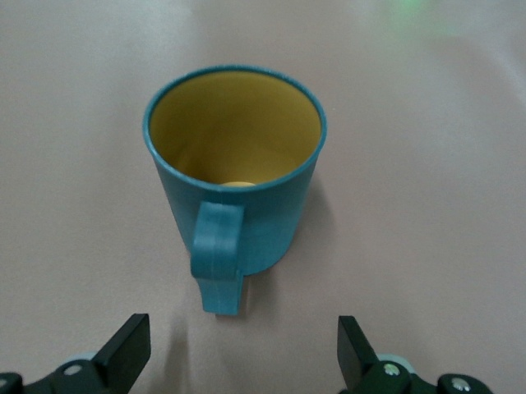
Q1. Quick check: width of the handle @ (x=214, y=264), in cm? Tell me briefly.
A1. Just about 1.7 centimetres.

